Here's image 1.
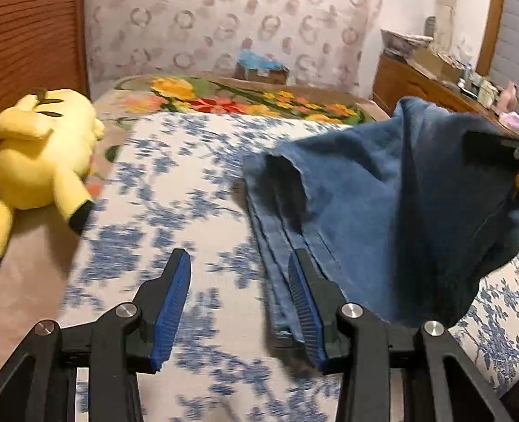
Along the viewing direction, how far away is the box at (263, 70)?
About 1.767 m.

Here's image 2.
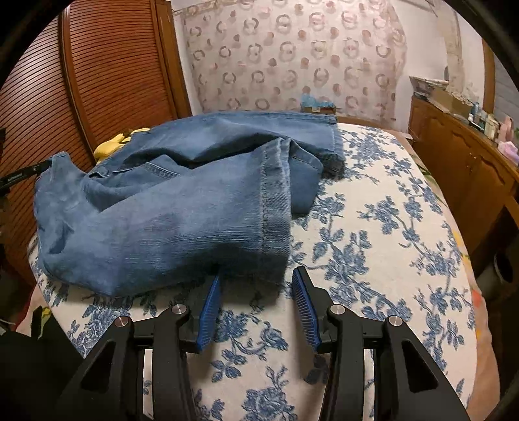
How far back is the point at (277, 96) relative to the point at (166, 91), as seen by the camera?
About 0.696 m.

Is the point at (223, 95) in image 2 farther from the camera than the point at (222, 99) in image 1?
Yes.

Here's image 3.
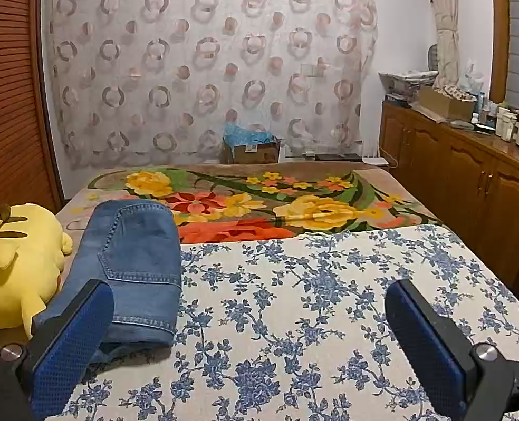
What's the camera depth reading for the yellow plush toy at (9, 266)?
About 0.512 m.

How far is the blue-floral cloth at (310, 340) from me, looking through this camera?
About 0.363 m.

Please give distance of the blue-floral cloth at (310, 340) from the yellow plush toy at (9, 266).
About 0.583 m.

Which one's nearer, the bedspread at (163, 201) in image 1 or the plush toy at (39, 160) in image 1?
The bedspread.

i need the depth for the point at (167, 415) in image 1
About 0.135 m.

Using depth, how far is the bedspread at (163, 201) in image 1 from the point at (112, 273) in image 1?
About 0.096 m.

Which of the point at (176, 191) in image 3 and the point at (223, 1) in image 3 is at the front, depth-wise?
The point at (176, 191) in image 3.

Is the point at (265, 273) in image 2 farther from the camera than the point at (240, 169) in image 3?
No.

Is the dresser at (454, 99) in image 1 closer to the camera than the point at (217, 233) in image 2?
No.

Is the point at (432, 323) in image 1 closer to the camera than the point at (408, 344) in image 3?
Yes.

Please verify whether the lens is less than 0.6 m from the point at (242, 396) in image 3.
Yes.

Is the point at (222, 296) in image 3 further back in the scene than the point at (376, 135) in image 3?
No.

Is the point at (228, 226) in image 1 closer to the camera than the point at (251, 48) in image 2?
Yes.

